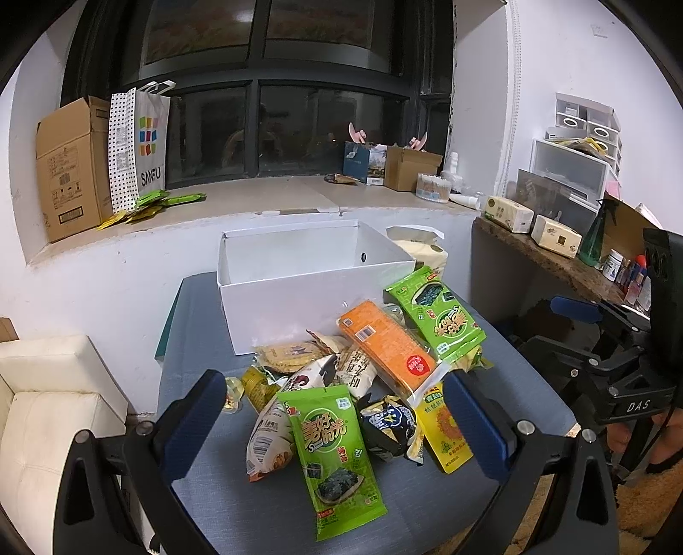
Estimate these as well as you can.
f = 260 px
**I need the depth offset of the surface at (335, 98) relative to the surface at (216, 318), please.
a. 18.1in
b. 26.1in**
a

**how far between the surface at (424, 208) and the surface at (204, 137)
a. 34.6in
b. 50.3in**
a

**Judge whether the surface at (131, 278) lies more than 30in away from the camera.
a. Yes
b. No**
b

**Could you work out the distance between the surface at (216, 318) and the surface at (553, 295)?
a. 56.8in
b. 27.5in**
a

